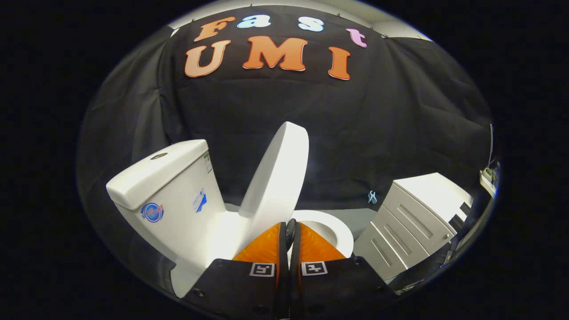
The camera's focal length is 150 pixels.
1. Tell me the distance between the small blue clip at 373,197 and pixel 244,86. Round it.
156 cm
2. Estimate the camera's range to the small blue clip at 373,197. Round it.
126 cm
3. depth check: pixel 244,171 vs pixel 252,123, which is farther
Pixel 244,171
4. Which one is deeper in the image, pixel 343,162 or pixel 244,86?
Pixel 343,162
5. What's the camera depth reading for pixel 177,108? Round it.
75 cm
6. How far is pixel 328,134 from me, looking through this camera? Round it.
98 cm
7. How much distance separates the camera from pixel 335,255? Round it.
8 cm
